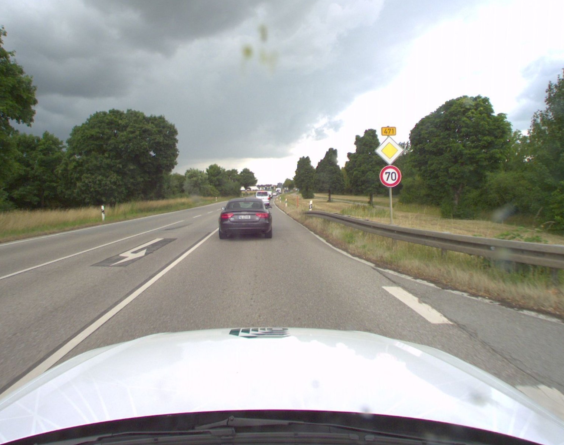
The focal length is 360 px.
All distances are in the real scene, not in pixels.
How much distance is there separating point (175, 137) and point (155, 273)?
31946 millimetres

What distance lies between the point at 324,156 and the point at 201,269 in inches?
2568

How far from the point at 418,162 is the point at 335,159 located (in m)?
36.9

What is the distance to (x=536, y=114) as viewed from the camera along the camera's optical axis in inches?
927

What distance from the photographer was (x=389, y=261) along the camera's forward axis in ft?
25.1

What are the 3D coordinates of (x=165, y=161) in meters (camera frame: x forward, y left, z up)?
(34.38, 11.67, 5.99)

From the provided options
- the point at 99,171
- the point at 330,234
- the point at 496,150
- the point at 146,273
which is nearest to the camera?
the point at 146,273

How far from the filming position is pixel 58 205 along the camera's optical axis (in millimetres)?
43904

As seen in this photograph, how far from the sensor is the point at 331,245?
34.4 ft

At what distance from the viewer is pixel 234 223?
11.2 meters

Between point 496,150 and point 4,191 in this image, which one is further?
point 4,191

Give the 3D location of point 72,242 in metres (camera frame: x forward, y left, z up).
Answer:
(11.67, 7.09, -0.66)

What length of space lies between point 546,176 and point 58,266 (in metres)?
25.0

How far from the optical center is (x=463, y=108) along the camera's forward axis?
1124 inches

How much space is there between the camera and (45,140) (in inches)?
1500

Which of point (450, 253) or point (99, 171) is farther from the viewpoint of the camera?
point (99, 171)

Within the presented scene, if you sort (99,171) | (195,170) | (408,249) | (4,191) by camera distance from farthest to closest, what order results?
(195,170) → (4,191) → (99,171) → (408,249)

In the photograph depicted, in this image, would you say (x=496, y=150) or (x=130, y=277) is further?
(x=496, y=150)

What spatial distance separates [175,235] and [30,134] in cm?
3595

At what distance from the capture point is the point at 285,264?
788cm

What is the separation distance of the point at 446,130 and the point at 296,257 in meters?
26.2

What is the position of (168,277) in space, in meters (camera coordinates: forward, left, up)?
(6.62, 2.13, -1.00)

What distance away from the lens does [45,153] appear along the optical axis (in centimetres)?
3812
